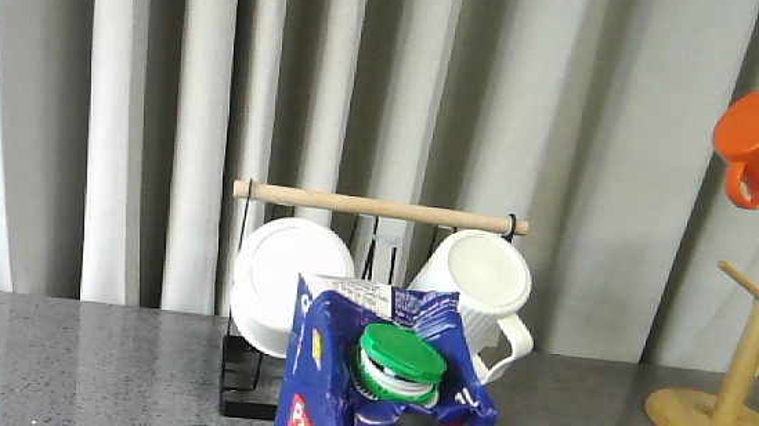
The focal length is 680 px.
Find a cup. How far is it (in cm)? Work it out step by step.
Position in the image: (474, 264)
Edges: (443, 242), (527, 352)
Apparent size = √((527 − 443)² + (352 − 242)²) = 138 px
Real size ≈ 9.9 cm
Depth = focal length × real size ÷ apparent size = 680 × 9.9 ÷ 138 = 48.8 cm
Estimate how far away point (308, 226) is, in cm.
48.0
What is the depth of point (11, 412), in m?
0.50
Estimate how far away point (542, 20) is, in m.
0.64
